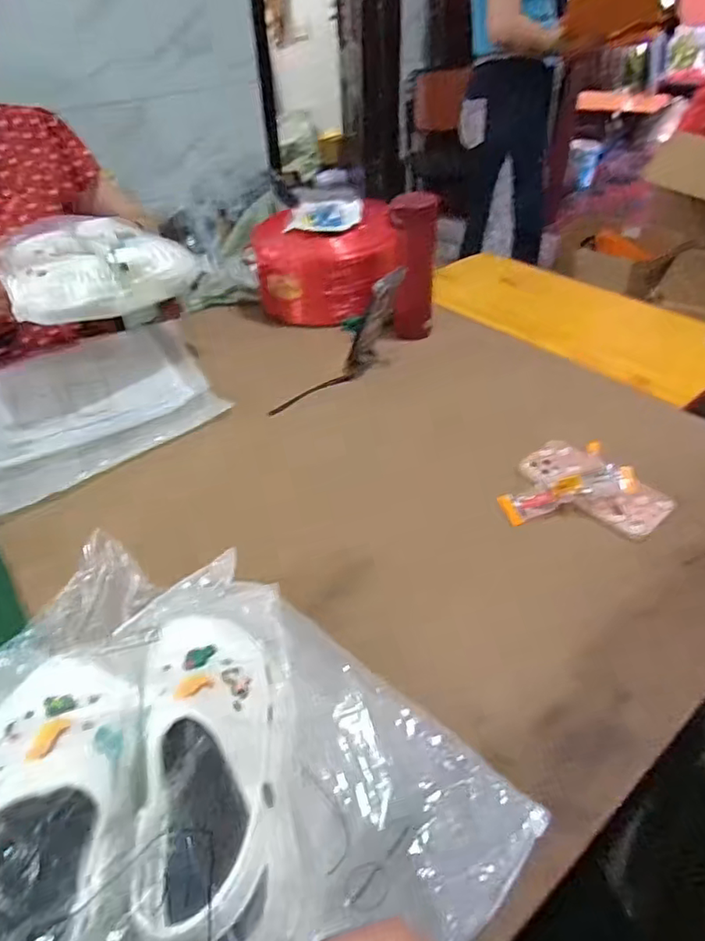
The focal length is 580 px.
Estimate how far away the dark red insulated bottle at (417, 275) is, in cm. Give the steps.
Edges: (413, 192), (413, 340)
Physical span ≈ 23.6 cm
Span in the image = 340 - 192 = 148 px
Distance from the camera = focal length × physical span / span in the image = 580 × 23.6 / 148 = 92.5 cm
